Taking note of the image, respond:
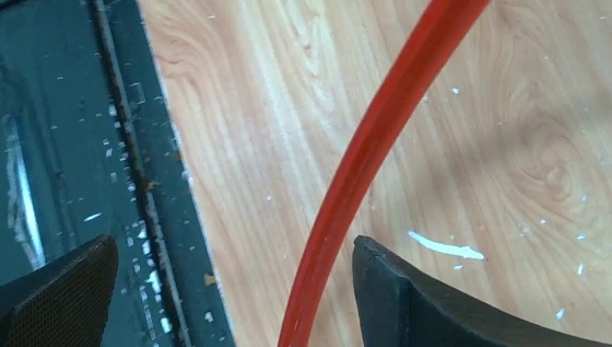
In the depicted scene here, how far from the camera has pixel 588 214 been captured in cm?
21.9

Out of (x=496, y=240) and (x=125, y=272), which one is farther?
(x=125, y=272)

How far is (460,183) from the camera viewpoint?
22.7cm

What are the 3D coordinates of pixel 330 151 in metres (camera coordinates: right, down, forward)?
(0.011, -0.011, 0.236)

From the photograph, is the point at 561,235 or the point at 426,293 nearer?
the point at 426,293

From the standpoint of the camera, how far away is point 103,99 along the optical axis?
256 mm

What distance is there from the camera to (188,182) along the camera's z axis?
0.808ft

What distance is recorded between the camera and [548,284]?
0.218 meters

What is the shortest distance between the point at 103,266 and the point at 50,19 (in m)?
0.204

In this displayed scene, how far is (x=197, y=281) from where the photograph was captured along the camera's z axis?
0.240 metres

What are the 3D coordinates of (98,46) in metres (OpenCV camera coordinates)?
(-0.120, -0.073, 0.262)

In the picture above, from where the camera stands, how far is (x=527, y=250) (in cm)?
22.0

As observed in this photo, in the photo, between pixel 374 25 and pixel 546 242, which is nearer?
pixel 546 242

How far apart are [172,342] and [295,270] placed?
7.6cm

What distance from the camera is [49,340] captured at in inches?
3.65

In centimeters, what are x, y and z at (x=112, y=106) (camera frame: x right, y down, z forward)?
(-10.9, -3.8, 25.5)

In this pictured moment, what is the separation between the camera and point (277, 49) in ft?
0.806

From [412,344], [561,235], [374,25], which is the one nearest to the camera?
[412,344]

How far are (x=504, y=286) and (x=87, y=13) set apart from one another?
263 mm

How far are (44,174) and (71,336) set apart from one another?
18.1cm

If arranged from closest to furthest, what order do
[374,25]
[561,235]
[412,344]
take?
1. [412,344]
2. [561,235]
3. [374,25]

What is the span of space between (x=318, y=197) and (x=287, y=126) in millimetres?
39

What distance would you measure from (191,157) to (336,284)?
0.323 feet
